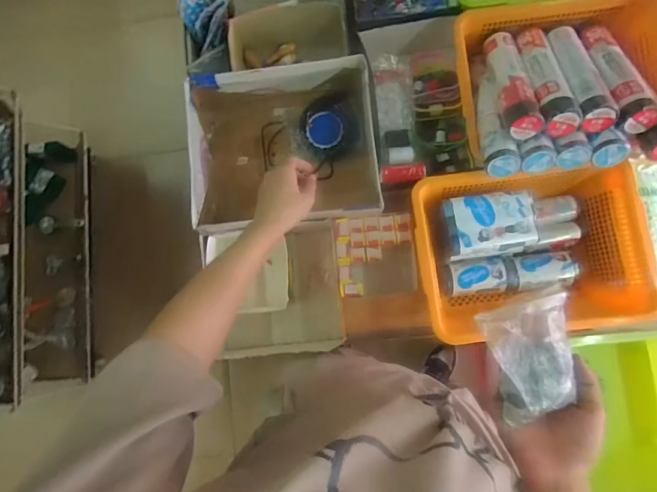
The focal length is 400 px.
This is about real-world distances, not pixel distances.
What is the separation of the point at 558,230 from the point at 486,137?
0.25 meters

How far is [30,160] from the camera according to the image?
134.5cm

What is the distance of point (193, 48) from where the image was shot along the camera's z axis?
76.1 cm

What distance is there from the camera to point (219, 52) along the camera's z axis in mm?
750

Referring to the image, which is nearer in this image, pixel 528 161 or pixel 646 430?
pixel 528 161

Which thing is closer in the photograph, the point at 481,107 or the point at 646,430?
the point at 481,107

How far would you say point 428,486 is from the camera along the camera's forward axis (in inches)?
11.65

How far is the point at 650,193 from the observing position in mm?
695

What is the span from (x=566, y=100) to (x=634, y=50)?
249 millimetres

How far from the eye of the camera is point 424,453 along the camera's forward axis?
342 millimetres

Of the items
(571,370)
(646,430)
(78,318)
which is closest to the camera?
(571,370)

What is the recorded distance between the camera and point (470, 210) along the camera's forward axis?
69.0 cm

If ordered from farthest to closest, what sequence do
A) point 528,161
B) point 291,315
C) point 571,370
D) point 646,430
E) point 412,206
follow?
point 646,430
point 291,315
point 412,206
point 528,161
point 571,370

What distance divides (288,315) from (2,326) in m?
1.03

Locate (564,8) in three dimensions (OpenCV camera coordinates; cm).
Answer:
(42.3, -42.6, 71.6)

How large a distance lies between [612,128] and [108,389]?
75.6cm

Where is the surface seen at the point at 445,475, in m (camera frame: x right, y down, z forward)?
(0.092, 0.180, 0.314)

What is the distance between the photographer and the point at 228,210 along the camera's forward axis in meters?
0.87

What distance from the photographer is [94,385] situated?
35.6 cm

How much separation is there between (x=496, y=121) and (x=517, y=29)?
0.22m

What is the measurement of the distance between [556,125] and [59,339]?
1.71 meters

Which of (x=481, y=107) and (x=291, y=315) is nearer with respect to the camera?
(x=481, y=107)

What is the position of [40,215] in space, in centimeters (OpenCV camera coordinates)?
(-102.7, -11.0, 141.0)
